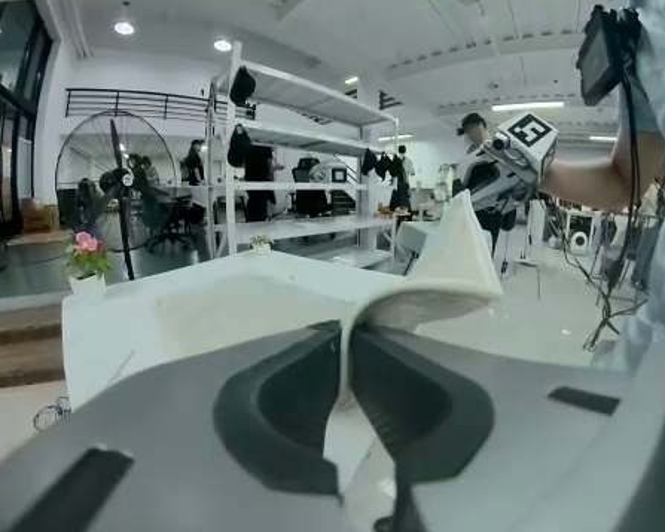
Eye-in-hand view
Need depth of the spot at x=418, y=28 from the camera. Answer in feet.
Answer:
Approx. 5 ft.
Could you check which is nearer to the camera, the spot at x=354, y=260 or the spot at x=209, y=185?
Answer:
The spot at x=209, y=185.
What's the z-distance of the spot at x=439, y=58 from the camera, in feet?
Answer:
Approx. 6 ft.
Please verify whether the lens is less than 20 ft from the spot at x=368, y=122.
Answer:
Yes.
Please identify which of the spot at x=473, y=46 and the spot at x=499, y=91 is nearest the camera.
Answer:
The spot at x=473, y=46.
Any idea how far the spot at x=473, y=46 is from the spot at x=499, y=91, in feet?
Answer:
Approx. 5 ft.
